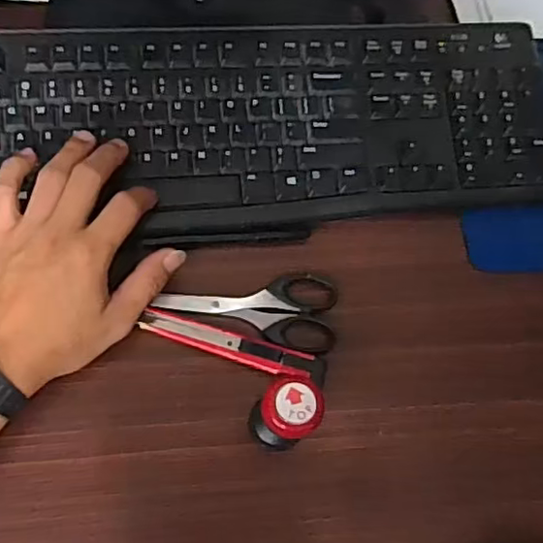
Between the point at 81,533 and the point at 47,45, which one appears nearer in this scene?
the point at 81,533

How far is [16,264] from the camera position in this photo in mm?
368

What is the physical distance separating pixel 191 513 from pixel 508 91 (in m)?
0.40

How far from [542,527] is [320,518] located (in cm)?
15.0

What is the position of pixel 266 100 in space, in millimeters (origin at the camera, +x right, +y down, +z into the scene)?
(-5, -123, 465)

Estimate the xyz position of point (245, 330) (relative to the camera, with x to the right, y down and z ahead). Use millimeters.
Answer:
(-18, 42, 418)

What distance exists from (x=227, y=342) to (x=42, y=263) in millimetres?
130

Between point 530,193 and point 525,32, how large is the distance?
0.14m

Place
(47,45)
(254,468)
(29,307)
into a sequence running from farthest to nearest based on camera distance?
(47,45)
(254,468)
(29,307)

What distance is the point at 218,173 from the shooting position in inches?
17.60

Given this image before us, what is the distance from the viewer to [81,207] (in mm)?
379

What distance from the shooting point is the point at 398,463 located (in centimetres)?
40.5

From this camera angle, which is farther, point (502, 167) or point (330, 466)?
point (502, 167)

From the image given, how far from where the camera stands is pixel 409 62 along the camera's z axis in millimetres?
494

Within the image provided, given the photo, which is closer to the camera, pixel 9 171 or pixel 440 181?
pixel 9 171

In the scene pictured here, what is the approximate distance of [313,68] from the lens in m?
0.48

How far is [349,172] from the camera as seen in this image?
45.8 cm

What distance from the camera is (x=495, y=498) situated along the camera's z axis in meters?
0.41

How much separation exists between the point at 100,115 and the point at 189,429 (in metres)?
0.23

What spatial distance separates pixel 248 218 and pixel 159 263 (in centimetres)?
8.1

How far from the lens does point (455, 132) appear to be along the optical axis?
48.5 cm

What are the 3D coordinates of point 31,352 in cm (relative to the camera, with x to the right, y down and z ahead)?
(-14.4, 4.9, 35.4)

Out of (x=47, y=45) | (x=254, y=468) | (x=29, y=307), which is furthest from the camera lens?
(x=47, y=45)
